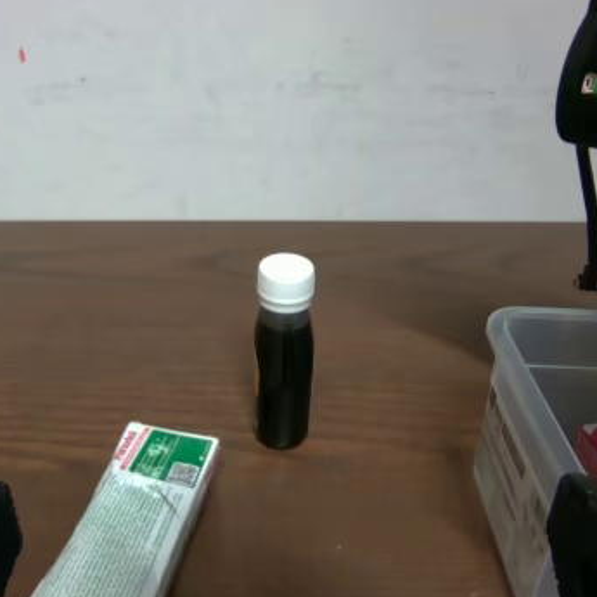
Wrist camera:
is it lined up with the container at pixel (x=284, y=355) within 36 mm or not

no

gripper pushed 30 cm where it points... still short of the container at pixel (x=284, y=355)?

no

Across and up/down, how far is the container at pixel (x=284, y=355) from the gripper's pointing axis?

right by 8 mm / down by 84 mm

